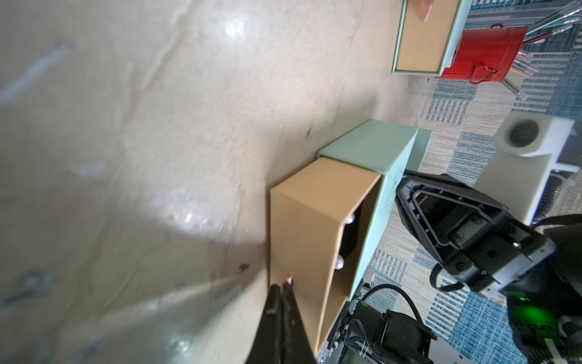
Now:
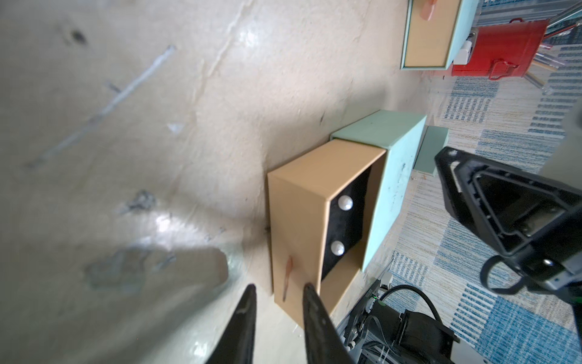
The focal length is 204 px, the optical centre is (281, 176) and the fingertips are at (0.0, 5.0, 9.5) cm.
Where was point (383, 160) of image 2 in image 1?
[379, 184]
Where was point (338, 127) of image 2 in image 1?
[326, 141]
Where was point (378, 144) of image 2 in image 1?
[372, 167]
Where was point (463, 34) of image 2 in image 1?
[456, 39]
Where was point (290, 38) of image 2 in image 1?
[269, 35]
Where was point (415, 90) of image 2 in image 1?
[403, 94]
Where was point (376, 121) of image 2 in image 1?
[367, 134]
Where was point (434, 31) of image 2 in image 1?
[430, 34]
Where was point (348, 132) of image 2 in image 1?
[337, 149]
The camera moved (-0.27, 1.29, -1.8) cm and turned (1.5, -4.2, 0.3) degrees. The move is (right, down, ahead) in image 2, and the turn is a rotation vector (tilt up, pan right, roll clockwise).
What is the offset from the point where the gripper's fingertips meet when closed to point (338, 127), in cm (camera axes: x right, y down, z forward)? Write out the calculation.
Match in image 1: (326, 141)
Lens distortion: small, but non-square pixels can throw off triangulation
Estimated depth: about 12.7 cm
Right of the camera: about 3.5 cm
Down from the camera: about -2.9 cm
Offset = (right, down, depth) - fingertips = (3.5, -2.9, 12.7) - (0.0, 5.0, 9.5) = (3.5, -7.9, 3.2) cm
Would closing now pinch that exact spot? no
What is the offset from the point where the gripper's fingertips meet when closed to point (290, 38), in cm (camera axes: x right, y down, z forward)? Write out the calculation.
Match in image 1: (269, 35)
Lens distortion: small
With the camera's turn undone = (269, 35) rotated by (-1.5, 4.2, -0.3) degrees = (283, 43)
Shift in x = 283 - 290 = -7 px, too small to triangulate
Estimated depth: about 7.9 cm
Right of the camera: about 0.3 cm
Down from the camera: about -5.0 cm
Offset = (right, down, depth) - fingertips = (0.3, -5.0, 7.9) - (0.0, 5.0, 9.5) = (0.3, -10.0, -1.6) cm
Would closing now pinch that exact spot? no
